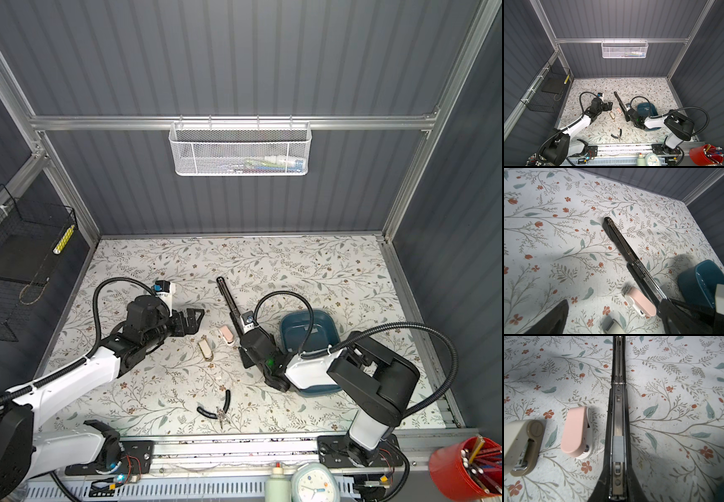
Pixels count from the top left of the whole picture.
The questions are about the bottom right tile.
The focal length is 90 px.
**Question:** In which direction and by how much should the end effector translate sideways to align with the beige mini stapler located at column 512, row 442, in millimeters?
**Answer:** Probably 116 millimeters left.

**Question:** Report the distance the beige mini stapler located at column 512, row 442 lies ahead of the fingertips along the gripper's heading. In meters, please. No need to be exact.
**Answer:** 0.02 meters or so.

